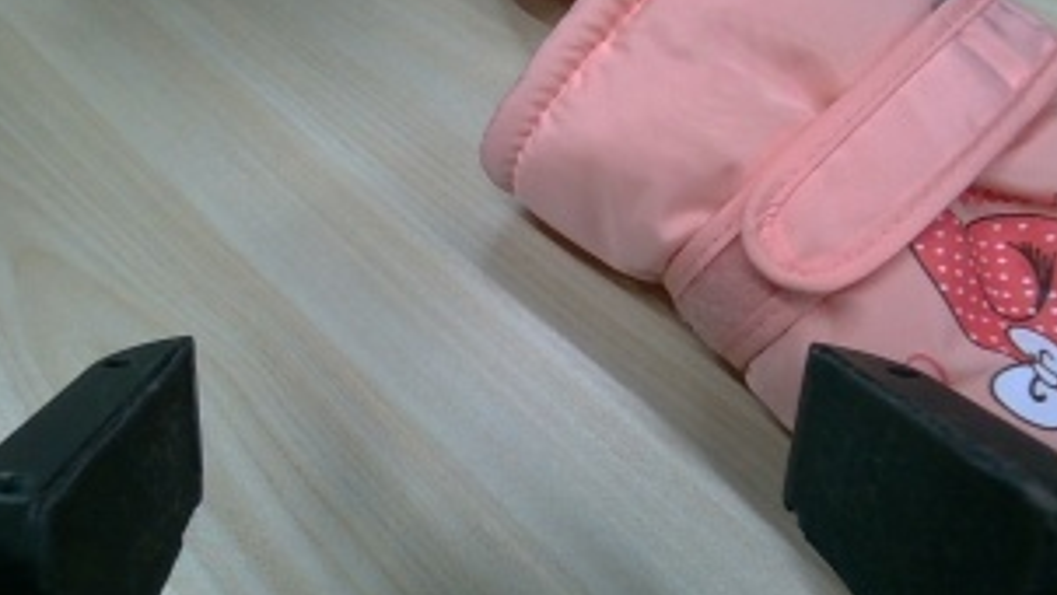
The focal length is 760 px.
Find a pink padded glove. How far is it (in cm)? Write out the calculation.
Position in the image: (799, 127)
Edge pixels: (763, 400), (1020, 7)
Size in pixels = √((1020 - 763)² + (400 - 7)²) = 470 px
Real size ≈ 7.5 cm
Distance from the camera = focal length × real size / size in pixels = 760 × 7.5 / 470 = 12.1 cm
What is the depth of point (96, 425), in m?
0.07
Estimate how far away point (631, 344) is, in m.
0.15
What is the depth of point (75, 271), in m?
0.17
